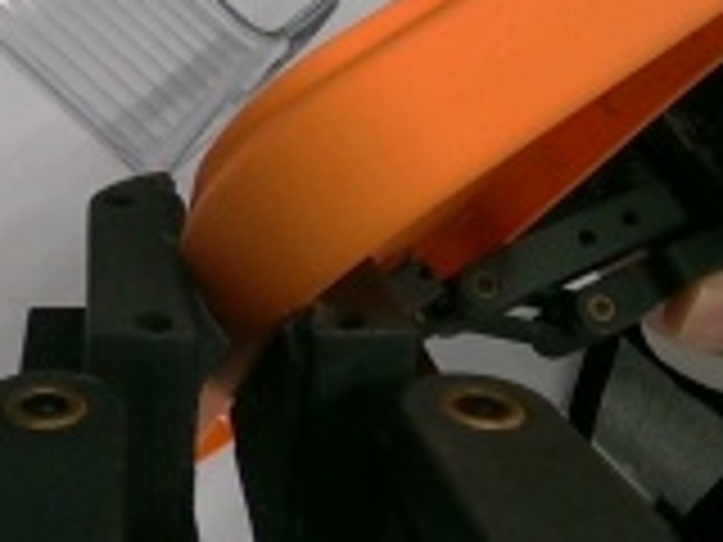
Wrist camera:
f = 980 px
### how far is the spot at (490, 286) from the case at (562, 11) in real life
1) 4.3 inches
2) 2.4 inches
1

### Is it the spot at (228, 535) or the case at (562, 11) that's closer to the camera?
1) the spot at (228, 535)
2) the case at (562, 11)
2

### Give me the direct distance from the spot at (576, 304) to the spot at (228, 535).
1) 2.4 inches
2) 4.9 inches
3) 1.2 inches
2

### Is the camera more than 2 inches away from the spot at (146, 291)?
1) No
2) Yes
2

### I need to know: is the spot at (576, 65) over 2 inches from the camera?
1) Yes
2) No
1

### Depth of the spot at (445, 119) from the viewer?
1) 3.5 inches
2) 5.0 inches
1

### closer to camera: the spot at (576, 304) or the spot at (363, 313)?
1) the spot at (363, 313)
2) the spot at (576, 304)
1

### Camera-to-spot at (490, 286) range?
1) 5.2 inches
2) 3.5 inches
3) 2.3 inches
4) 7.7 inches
4

